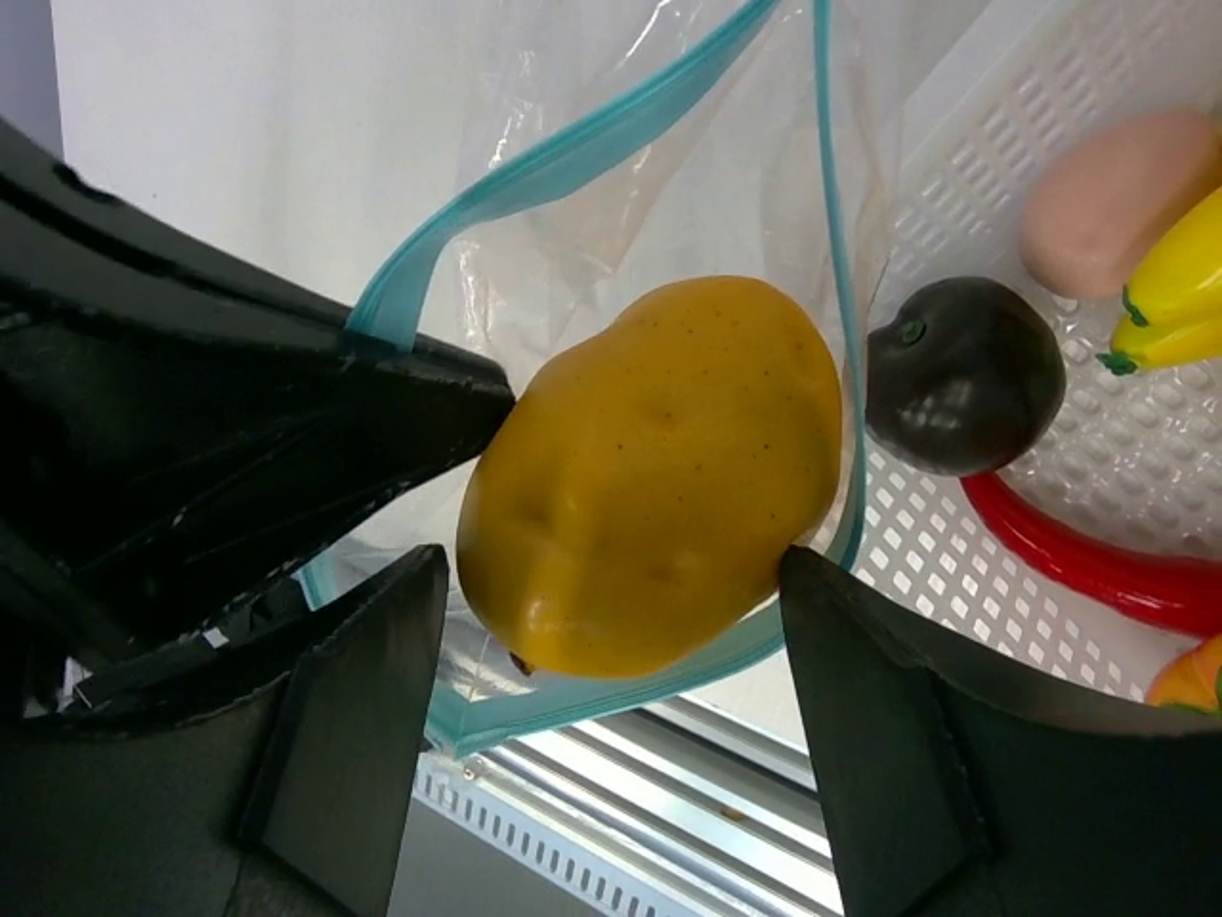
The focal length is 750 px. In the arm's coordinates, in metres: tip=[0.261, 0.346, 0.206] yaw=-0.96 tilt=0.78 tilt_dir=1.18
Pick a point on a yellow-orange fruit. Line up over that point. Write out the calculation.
Yellow-orange fruit: pixel (650, 469)
Where the gripper would land: (609, 564)
Offset right in the picture ≈ 0.014 m
Offset up in the picture ≈ 0.024 m
Picture right, in the arm's axes = (cos(yaw), sin(yaw)) = (cos(-0.96), sin(-0.96)) = (0.574, -0.819)
Picture up, in the arm's axes = (-sin(yaw), cos(yaw)) = (0.819, 0.574)
Move = offset right × picture right + offset up × picture up = 0.014 × (0.574, -0.819) + 0.024 × (0.819, 0.574) = (0.028, 0.002) m
Goal = tip + move = (0.261, 0.346) + (0.028, 0.002) = (0.289, 0.348) m
Distance to move = √(0.028² + 0.002²) = 0.028 m
Lined up before the move (within 0.02 m)? 0.028 ≥ 0.02, so no
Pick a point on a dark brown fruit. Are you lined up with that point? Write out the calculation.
Dark brown fruit: pixel (965, 373)
Where the gripper would land: (609, 564)
Offset right in the picture ≈ 0.054 m
Offset up in the picture ≈ 0.028 m
Picture right, in the arm's axes = (cos(yaw), sin(yaw)) = (cos(-0.96), sin(-0.96)) = (0.574, -0.819)
Picture up, in the arm's axes = (-sin(yaw), cos(yaw)) = (0.819, 0.574)
Move = offset right × picture right + offset up × picture up = 0.054 × (0.574, -0.819) + 0.028 × (0.819, 0.574) = (0.054, -0.028) m
Goal = tip + move = (0.261, 0.346) + (0.054, -0.028) = (0.315, 0.318) m
Distance to move = √(0.054² + (-0.028)²) = 0.061 m
Lined up (within 0.02 m)? 0.061 ≥ 0.02, so no
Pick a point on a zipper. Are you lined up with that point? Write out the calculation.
Zipper: pixel (575, 161)
Where the gripper would land: (609, 564)
Offset right in the picture ≈ -0.004 m
Offset up in the picture ≈ 0.076 m
Picture right, in the arm's axes = (cos(yaw), sin(yaw)) = (cos(-0.96), sin(-0.96)) = (0.574, -0.819)
Picture up, in the arm's axes = (-sin(yaw), cos(yaw)) = (0.819, 0.574)
Move = offset right × picture right + offset up × picture up = -0.004 × (0.574, -0.819) + 0.076 × (0.819, 0.574) = (0.060, 0.047) m
Goal = tip + move = (0.261, 0.346) + (0.060, 0.047) = (0.321, 0.393) m
Distance to move = √(0.060² + 0.047²) = 0.076 m
Lined up (within 0.02 m)? 0.076 ≥ 0.02, so no
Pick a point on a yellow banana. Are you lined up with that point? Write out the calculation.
Yellow banana: pixel (1175, 287)
Where the gripper would land: (609, 564)
Offset right in the picture ≈ 0.101 m
Offset up in the picture ≈ 0.054 m
Picture right, in the arm's axes = (cos(yaw), sin(yaw)) = (cos(-0.96), sin(-0.96)) = (0.574, -0.819)
Picture up, in the arm's axes = (-sin(yaw), cos(yaw)) = (0.819, 0.574)
Move = offset right × picture right + offset up × picture up = 0.101 × (0.574, -0.819) + 0.054 × (0.819, 0.574) = (0.102, -0.052) m
Goal = tip + move = (0.261, 0.346) + (0.102, -0.052) = (0.363, 0.294) m
Distance to move = √(0.102² + (-0.052)²) = 0.114 m
Lined up (within 0.02 m)? 0.114 ≥ 0.02, so no
